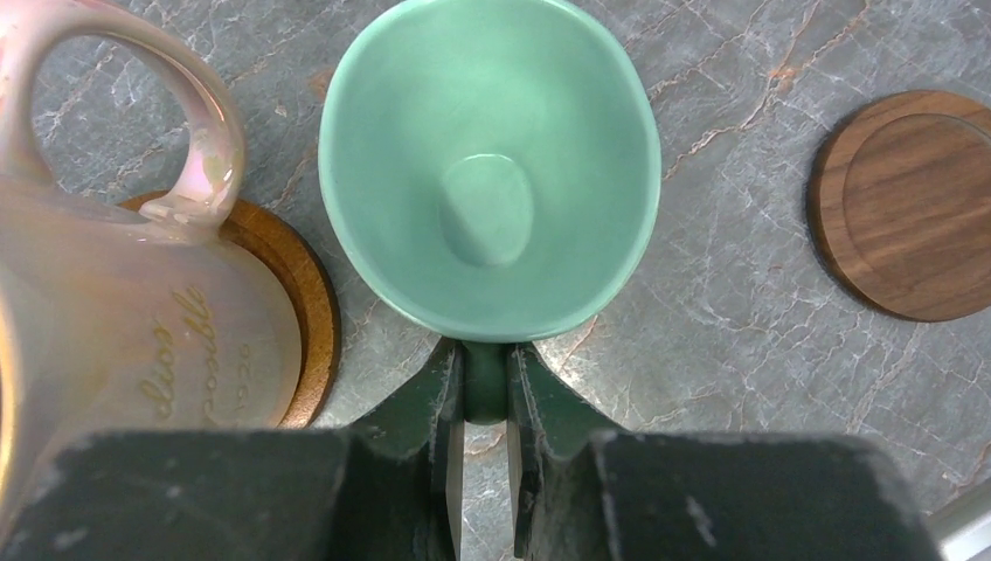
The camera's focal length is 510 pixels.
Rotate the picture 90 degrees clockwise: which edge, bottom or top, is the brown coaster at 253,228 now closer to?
Top

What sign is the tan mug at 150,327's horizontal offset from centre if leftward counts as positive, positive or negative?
Positive

